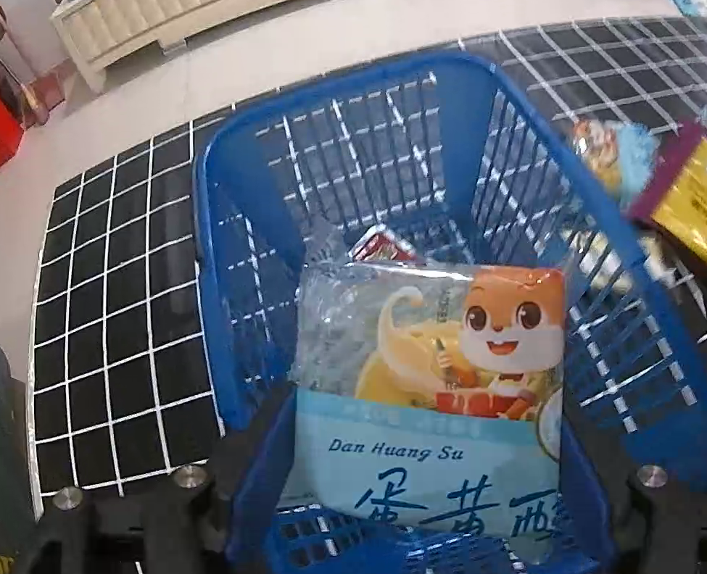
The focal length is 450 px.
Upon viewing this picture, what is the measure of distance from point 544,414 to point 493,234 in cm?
22.0

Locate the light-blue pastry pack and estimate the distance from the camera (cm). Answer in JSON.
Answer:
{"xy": [432, 378], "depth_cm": 10.2}

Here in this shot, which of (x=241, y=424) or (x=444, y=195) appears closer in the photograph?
(x=241, y=424)

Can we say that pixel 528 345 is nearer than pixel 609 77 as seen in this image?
Yes

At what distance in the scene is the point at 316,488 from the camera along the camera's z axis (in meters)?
0.106

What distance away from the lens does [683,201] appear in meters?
0.088

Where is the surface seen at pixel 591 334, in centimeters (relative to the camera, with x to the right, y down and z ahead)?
(12.1, 2.6, 20.5)

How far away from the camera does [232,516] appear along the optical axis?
7.2cm

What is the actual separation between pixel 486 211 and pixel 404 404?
0.723ft

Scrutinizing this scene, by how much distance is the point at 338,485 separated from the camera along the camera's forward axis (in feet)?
0.343

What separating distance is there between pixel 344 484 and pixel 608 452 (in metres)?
0.063

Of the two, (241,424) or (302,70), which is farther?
(302,70)

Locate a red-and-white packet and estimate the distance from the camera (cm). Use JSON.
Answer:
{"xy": [381, 245], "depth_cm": 32.6}

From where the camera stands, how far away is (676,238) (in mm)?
84

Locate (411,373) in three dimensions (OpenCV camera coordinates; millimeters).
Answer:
(14, 21, 104)

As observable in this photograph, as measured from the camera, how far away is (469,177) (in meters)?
0.291

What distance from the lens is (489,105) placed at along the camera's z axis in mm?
233

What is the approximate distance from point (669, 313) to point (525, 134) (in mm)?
119

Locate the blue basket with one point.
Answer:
(650,335)

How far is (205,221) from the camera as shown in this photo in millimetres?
203
